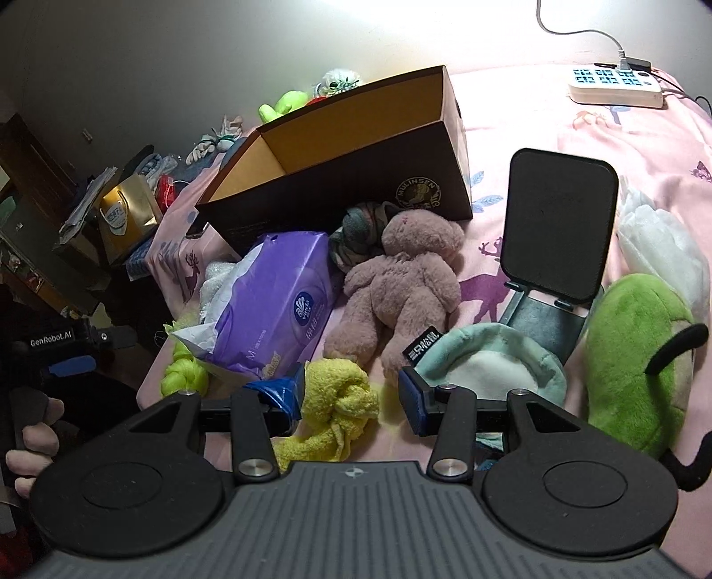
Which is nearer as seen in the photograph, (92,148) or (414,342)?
(414,342)

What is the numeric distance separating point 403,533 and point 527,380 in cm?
17.7

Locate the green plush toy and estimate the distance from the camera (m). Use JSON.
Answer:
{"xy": [637, 361], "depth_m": 0.114}

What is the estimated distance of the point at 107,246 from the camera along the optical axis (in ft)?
2.769

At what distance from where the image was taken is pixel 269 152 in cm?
52.4

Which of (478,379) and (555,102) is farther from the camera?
(555,102)

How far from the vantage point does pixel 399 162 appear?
281 millimetres

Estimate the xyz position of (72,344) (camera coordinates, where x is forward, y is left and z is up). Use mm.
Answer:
(163, 193, -37)

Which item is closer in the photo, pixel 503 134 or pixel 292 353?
pixel 292 353

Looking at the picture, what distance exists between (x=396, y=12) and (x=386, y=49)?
0.099m

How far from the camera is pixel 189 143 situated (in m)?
1.052

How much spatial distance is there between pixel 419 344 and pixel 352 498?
0.584 ft

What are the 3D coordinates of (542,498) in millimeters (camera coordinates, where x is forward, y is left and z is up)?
(43, -32, -36)

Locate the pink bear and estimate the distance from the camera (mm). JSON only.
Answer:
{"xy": [401, 285], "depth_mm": 254}

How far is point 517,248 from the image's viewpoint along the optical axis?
190 mm

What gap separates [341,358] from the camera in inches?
9.68

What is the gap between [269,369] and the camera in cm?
24.9

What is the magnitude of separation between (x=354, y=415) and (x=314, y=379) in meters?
0.036

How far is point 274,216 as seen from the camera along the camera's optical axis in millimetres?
359

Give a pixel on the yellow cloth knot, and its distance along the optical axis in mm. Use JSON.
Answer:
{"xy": [341, 403], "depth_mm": 211}
